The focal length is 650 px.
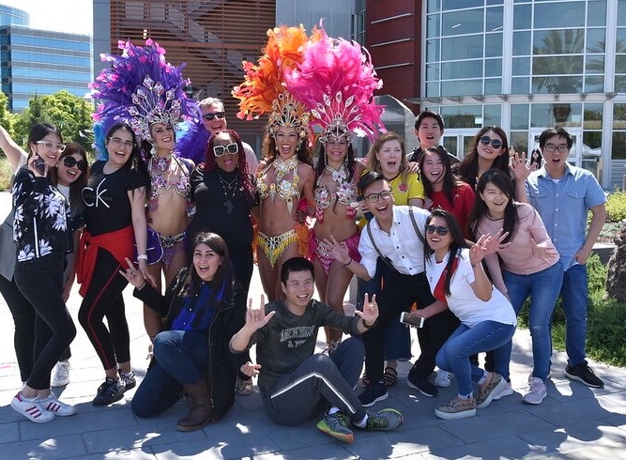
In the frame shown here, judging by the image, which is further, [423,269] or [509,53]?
[509,53]

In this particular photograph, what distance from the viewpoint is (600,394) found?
15.1 feet

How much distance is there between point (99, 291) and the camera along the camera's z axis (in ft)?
14.4

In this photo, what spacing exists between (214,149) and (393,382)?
2.18 m

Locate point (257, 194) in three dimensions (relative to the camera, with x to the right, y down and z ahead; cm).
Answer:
(-42, -27, 494)

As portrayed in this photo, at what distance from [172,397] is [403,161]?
2.36 metres

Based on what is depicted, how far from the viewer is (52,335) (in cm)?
430

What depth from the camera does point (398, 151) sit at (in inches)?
188

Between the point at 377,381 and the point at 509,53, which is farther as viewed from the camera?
the point at 509,53

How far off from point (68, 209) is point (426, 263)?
2442mm

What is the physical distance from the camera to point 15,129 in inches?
2248

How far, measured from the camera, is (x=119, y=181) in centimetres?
443

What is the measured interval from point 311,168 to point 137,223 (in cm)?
138

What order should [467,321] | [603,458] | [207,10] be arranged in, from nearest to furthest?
[603,458], [467,321], [207,10]

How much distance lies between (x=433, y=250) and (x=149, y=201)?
6.72 feet

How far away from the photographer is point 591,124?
2423 centimetres

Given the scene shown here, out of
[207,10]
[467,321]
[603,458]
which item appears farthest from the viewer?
[207,10]

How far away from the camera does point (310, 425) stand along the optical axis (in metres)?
4.07

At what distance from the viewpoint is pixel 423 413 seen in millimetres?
4316

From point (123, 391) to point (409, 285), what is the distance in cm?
216

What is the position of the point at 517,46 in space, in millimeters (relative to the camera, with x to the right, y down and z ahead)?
(7780, -6976, 24531)

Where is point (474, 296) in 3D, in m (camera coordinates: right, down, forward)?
(1.07, 0.44, 4.29)
